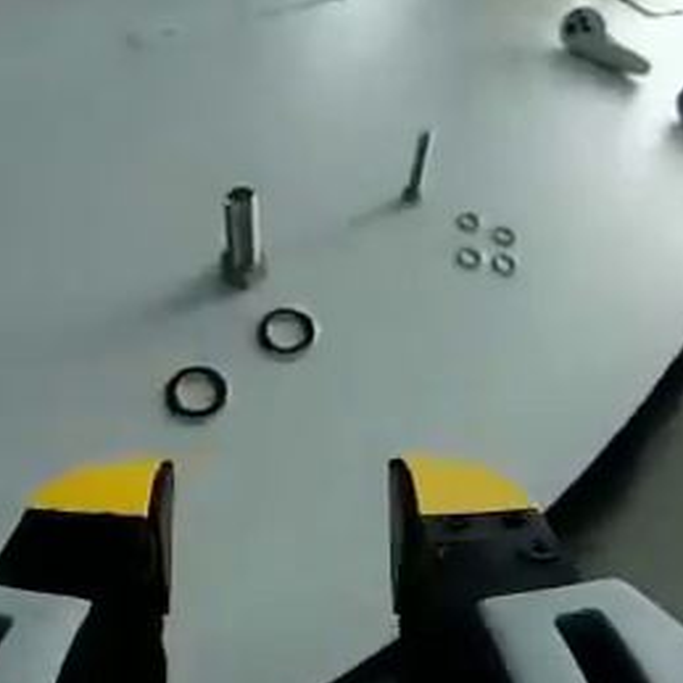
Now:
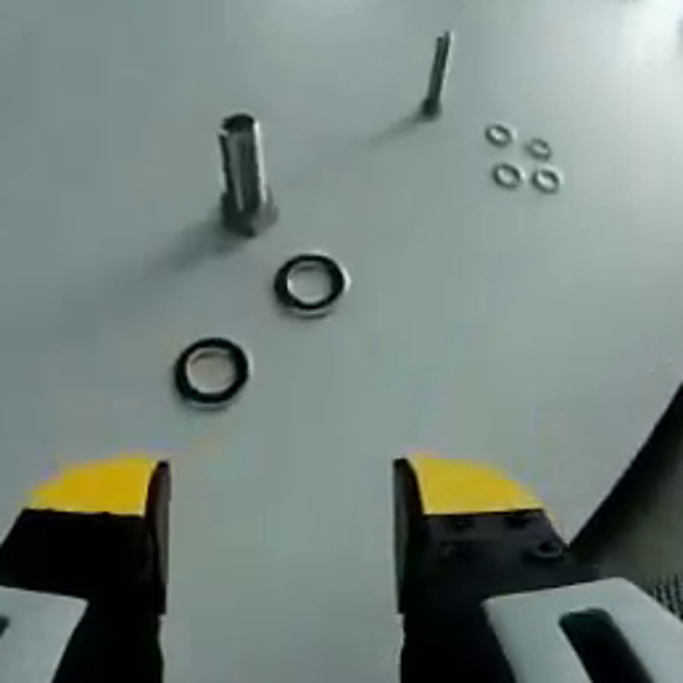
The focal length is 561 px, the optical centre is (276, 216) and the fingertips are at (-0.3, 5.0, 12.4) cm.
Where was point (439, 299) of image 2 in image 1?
[395, 354]
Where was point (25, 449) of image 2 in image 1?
[23, 452]
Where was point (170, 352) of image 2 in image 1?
[163, 375]
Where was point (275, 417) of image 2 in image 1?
[251, 435]
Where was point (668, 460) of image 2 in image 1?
[582, 524]
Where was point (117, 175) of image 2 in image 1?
[134, 226]
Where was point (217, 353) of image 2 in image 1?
[202, 378]
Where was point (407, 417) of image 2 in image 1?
[366, 446]
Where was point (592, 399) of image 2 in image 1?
[524, 452]
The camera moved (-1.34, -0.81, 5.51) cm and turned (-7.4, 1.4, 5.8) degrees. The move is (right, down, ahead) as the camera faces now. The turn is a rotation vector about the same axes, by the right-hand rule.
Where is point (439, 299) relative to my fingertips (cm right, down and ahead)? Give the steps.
Same point in image 1: (395, 354)
Lens distortion: small
Without the rotation = (395, 354) rotated by (7.4, -1.4, -5.8) degrees = (388, 267)
Shift in x = 388 - 439 = -51 px
Pixels from centre = 388 - 276 = 112 px
Depth = (focal length × move right - pixels from centre × move ahead) / shift = (561 × (-1.34) - 112 × 5.51) / (-51) = (-751.74 - 617.12) / (-51) = -1368.86 / (-51) = 26.8 cm
Right of the camera ≈ 8.1 cm
Down from the camera ≈ 4.1 cm
Offset = (right, down, depth) - fingertips = (8.1, 4.1, 26.8) - (-0.3, 5.0, 12.4) = (8.4, -0.9, 14.4) cm
Between the fingers? no
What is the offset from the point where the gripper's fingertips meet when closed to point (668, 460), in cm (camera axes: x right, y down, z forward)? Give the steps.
Same point in image 1: (582, 524)
Lens distortion: too large to triangulate
Depth by eye ≈ 20.1 cm
Right of the camera ≈ 18.8 cm
Down from the camera ≈ 11.7 cm
Offset = (right, down, depth) - fingertips = (18.8, 11.7, 20.1) - (-0.3, 5.0, 12.4) = (19.1, 6.7, 7.7) cm
Between the fingers? no
